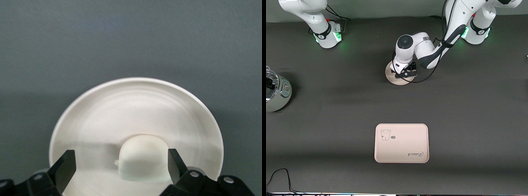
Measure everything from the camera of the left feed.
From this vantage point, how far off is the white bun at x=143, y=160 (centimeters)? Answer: approximately 18 centimeters
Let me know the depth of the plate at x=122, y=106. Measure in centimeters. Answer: approximately 19 centimeters
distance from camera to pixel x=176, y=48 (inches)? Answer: approximately 7 inches
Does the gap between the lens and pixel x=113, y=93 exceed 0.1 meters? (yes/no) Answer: yes
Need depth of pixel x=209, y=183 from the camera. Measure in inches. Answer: approximately 4 inches
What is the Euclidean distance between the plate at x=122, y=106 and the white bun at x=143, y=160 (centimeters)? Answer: approximately 7 centimeters
